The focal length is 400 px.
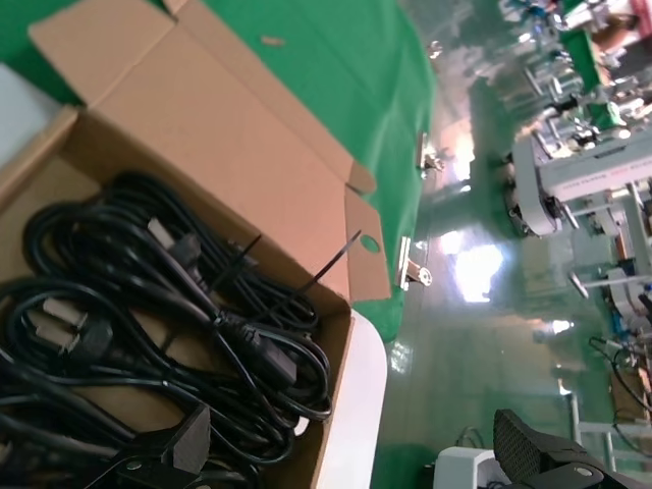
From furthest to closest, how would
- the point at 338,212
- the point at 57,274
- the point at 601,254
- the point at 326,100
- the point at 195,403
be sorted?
1. the point at 601,254
2. the point at 326,100
3. the point at 338,212
4. the point at 195,403
5. the point at 57,274

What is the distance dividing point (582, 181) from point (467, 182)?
836mm

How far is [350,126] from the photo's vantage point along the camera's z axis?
51.8cm

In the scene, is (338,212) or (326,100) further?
(326,100)

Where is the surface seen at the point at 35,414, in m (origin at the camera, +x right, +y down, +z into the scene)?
(-0.146, 0.083, 0.196)

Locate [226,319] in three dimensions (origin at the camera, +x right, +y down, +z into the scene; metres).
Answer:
(-0.063, 0.045, 0.248)

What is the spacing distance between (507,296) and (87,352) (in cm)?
311.9

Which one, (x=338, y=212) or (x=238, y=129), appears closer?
(x=238, y=129)

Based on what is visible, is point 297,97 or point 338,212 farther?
point 297,97

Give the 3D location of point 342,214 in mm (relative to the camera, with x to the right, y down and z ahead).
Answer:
(15, -34, 419)

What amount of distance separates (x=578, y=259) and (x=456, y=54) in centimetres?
280.5

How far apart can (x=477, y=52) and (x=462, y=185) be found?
1.828m

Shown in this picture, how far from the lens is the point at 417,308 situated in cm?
203.1

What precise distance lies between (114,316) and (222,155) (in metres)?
0.142

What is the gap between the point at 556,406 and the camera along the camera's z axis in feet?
10.319

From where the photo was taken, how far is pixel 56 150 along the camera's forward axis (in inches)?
9.29

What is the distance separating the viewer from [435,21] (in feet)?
10.518

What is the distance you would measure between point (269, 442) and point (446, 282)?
7.128 ft

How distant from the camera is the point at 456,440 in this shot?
6.588 ft

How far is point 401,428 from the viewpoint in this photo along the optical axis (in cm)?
172.5

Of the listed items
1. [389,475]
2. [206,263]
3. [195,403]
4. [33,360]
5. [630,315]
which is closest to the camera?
[33,360]

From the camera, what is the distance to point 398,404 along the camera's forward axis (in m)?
1.746

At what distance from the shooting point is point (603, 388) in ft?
14.322
